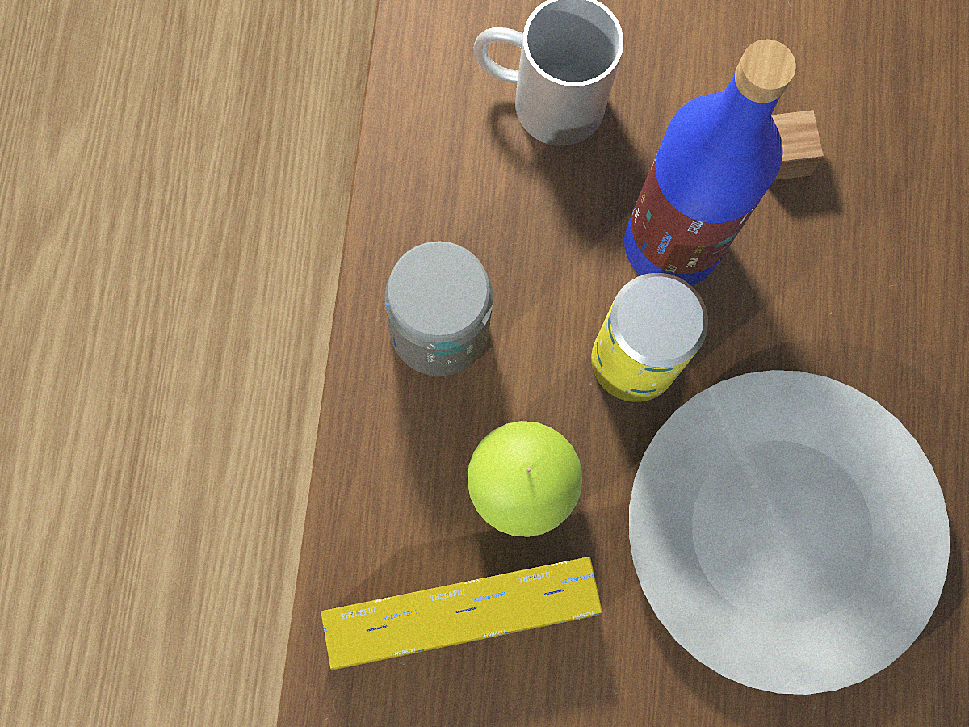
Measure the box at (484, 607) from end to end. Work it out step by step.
Physical size ≈ 18.9 cm
Opposite edges: (326, 640), (596, 585)
Apparent size = sqrt((596 - 326)^2 + (640 - 585)^2) = 276 px
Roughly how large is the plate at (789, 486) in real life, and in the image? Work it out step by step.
Physical size ≈ 23.2 cm
Opposite edges: (789, 371), (789, 693)
Apparent size = 693 - 371 = 322 px
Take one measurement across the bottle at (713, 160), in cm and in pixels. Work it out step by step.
Physical size ≈ 7.3 cm
Opposite edges: (663, 139), (770, 184)
Apparent size = sqrt((770 - 663)^2 + (184 - 139)^2) = 116 px
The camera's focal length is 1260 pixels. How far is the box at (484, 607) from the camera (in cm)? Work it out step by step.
Distance from the camera = focal length * physical size / apparent size = 1260 * 18.9 / 276 = 86.3 cm
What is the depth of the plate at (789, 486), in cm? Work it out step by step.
Distance from the camera = focal length * physical size / apparent size = 1260 * 23.2 / 322 = 90.8 cm
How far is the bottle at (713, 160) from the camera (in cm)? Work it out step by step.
Distance from the camera = focal length * physical size / apparent size = 1260 * 7.3 / 116 = 79.3 cm
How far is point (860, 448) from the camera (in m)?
0.942
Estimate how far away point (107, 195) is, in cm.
184.2
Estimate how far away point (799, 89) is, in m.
1.020
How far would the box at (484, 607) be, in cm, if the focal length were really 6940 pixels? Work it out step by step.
Distance from the camera = focal length * physical size / apparent size = 6940 * 18.9 / 276 = 475.2 cm
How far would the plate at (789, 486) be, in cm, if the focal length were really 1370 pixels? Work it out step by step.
Distance from the camera = focal length * physical size / apparent size = 1370 * 23.2 / 322 = 98.7 cm
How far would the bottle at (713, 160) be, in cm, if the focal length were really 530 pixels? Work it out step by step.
Distance from the camera = focal length * physical size / apparent size = 530 * 7.3 / 116 = 33.4 cm
